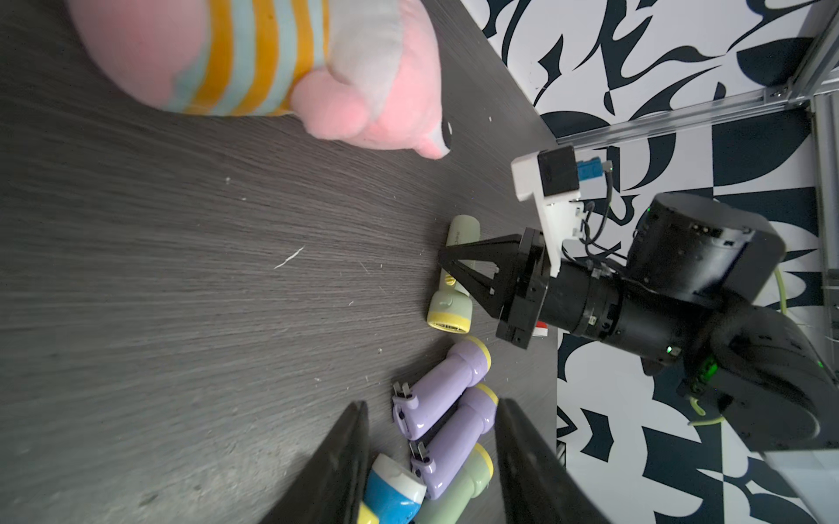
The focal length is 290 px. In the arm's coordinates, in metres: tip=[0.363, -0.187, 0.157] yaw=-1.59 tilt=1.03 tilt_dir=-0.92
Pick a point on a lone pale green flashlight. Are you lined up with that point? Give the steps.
Lone pale green flashlight: pixel (451, 303)
Where the gripper would land, going straight down: (247, 353)
Offset right in the image ≈ 0.175 m
Offset up in the image ≈ 0.020 m
Image right, in the arm's axes = (cos(yaw), sin(yaw)) = (cos(-1.59), sin(-1.59)) = (-0.019, -1.000)
Image up, in the arm's axes = (-sin(yaw), cos(yaw)) = (1.000, -0.019)
Move = offset right · image right + offset up · image up = 0.175 · (-0.019, -1.000) + 0.020 · (1.000, -0.019) = (0.017, -0.175) m
Target = tip + move = (0.363, -0.187) + (0.017, -0.175) = (0.380, -0.362) m
Length of the move = √(0.017² + (-0.175)²) = 0.176 m
Lined up (within 0.02 m)? 0.176 ≥ 0.02, so no
